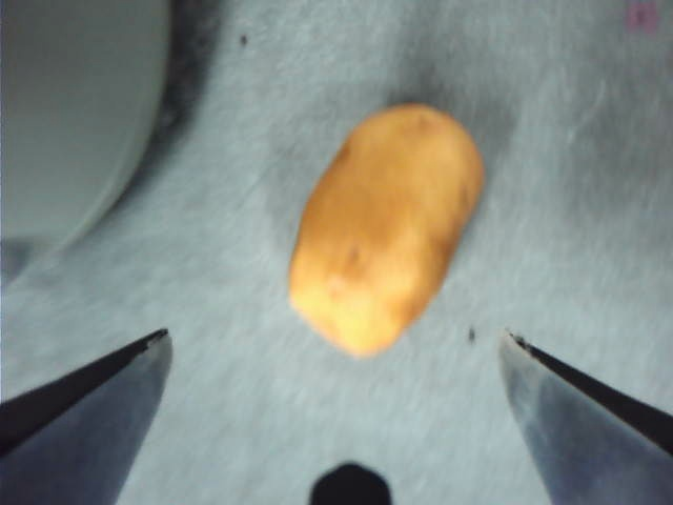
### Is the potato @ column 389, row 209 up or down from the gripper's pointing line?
up

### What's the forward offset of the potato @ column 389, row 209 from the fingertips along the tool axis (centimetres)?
3.9

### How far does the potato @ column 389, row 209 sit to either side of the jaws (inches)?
0.6 to the right

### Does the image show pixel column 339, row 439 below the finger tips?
yes

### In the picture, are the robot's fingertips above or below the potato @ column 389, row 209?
below

